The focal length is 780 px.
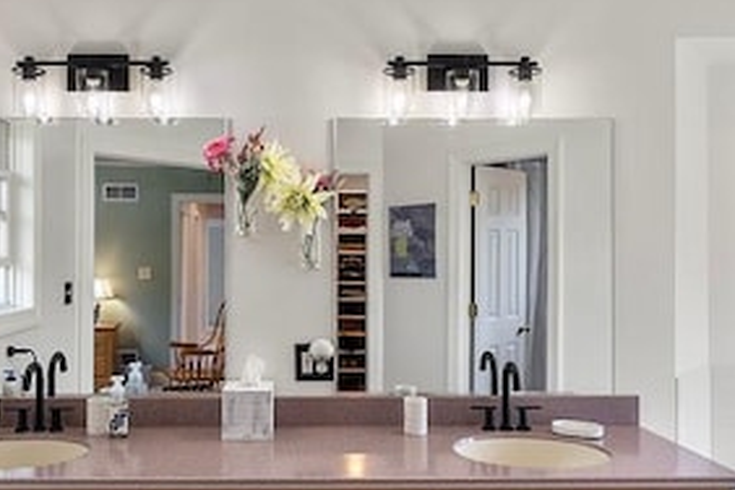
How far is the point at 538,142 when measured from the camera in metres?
2.60

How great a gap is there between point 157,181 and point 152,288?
348mm

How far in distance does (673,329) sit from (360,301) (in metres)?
1.02

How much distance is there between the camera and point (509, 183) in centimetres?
259

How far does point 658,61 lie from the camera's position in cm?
262

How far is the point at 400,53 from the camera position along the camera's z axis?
2.56m

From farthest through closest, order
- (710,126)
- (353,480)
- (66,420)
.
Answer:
(710,126), (66,420), (353,480)

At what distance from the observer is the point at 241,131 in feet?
8.23

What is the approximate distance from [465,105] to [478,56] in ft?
0.53

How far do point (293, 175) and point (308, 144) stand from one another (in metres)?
0.13

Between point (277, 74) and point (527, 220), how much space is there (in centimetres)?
94

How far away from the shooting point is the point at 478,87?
2.54m

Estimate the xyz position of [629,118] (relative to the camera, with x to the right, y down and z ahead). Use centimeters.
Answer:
(84, -41, 261)

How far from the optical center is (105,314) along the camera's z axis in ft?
7.94

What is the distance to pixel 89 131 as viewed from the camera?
8.04 feet

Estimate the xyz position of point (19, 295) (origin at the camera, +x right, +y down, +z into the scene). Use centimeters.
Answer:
(-113, 16, 241)

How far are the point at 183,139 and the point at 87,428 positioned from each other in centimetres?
97

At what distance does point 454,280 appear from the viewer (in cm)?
254

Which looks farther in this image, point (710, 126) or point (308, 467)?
point (710, 126)

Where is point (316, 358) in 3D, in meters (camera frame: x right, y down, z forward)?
(-0.17, 0.37, 2.51)

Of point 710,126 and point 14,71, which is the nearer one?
point 14,71

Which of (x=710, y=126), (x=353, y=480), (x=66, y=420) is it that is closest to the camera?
(x=353, y=480)
